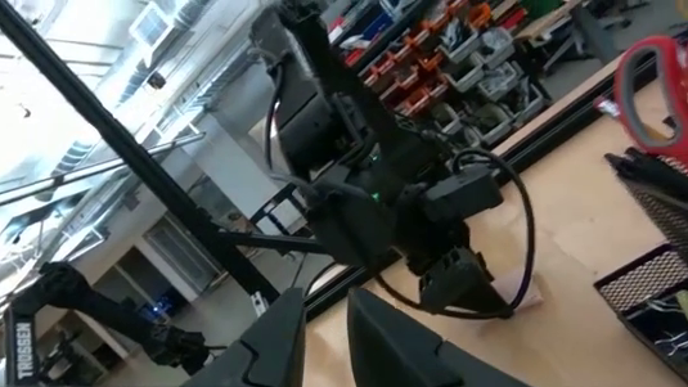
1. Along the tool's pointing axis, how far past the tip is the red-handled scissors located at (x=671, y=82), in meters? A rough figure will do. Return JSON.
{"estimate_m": 0.16}
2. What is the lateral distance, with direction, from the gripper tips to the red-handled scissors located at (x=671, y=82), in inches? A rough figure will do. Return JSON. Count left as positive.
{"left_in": -8}
